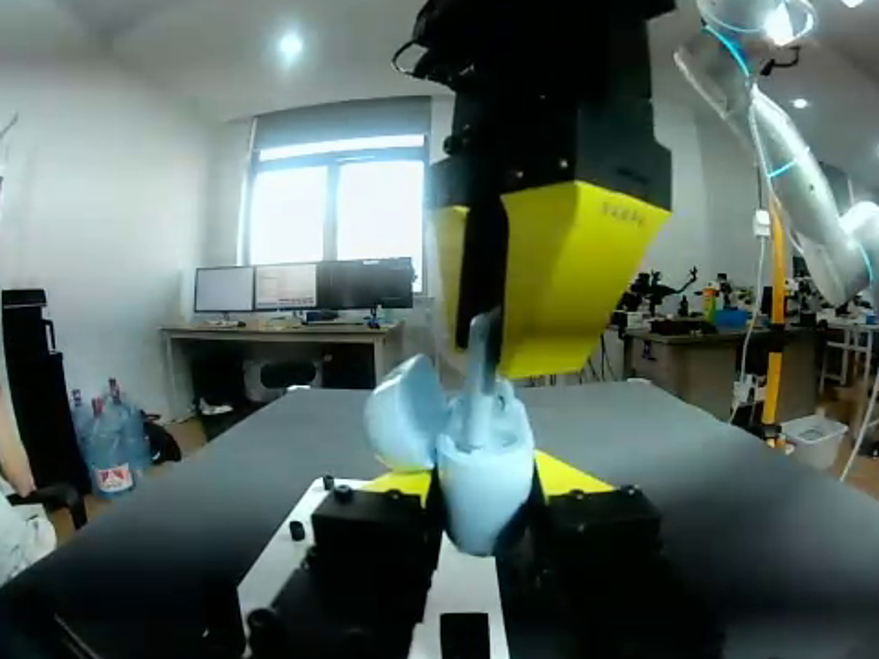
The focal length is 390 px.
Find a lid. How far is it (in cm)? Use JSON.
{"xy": [402, 413], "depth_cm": 8.8}
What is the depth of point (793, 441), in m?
1.174
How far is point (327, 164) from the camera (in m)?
2.779
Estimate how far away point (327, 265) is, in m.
2.408
